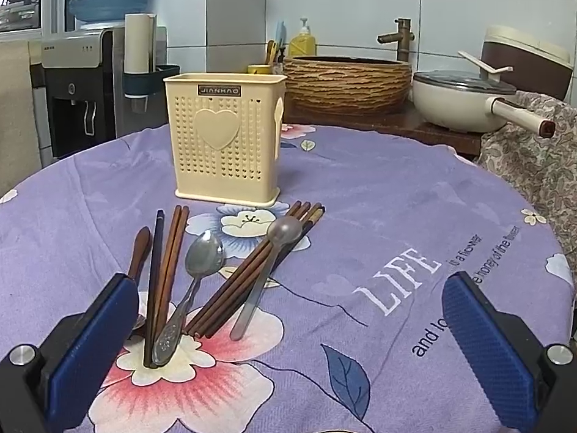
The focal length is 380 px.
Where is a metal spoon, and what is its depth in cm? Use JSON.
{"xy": [205, 255], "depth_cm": 33.6}
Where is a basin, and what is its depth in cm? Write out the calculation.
Location: (327, 84)
Edge pixels: (347, 114), (348, 57)
Size in pixels = sqrt((348 - 347)^2 + (114 - 57)^2) = 57 px
Actual size ≈ 14.8 cm
Depth = focal length * actual size / size in pixels = 380 * 14.8 / 57 = 98.7 cm
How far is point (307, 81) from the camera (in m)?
0.98
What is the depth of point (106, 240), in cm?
36.7
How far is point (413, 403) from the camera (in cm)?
18.9
